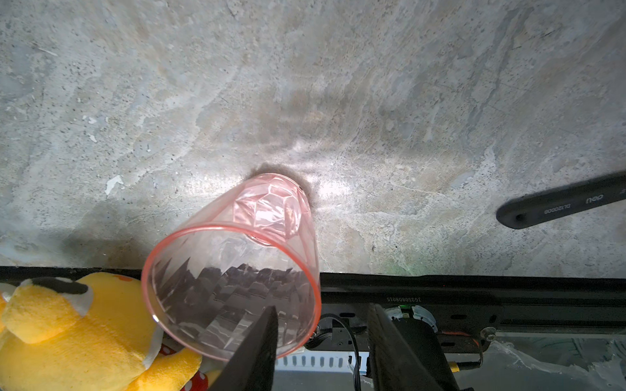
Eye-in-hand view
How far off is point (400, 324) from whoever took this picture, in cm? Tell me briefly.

Point (400, 324) sits 20.5 cm from the camera.

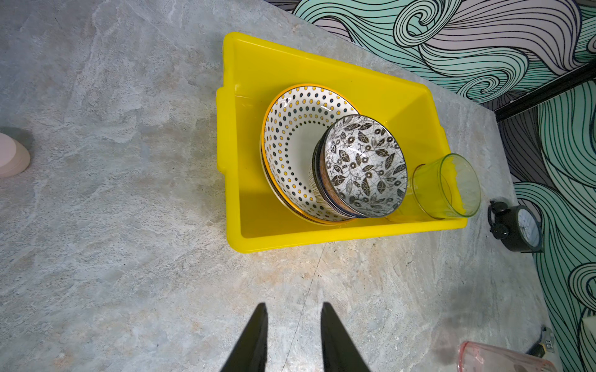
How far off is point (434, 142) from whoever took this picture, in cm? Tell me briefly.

Point (434, 142) sits 36.7 cm from the camera.

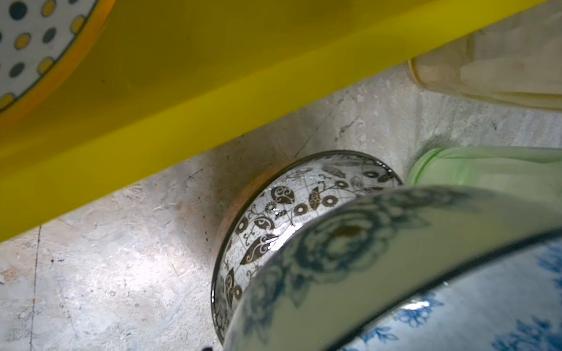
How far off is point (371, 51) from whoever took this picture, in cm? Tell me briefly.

Point (371, 51) sits 9.3 cm from the camera.

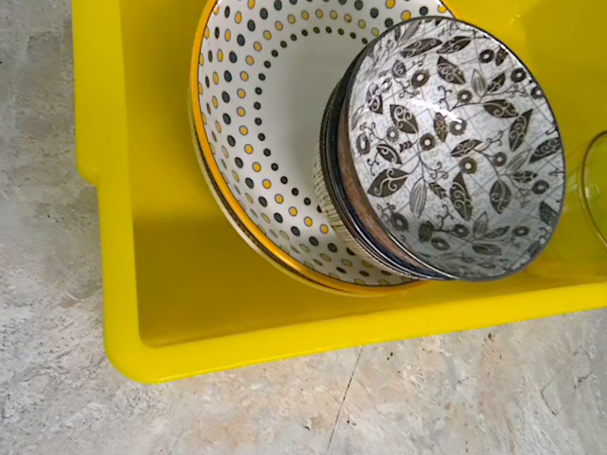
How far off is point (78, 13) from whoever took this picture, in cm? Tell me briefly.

Point (78, 13) sits 21.7 cm from the camera.

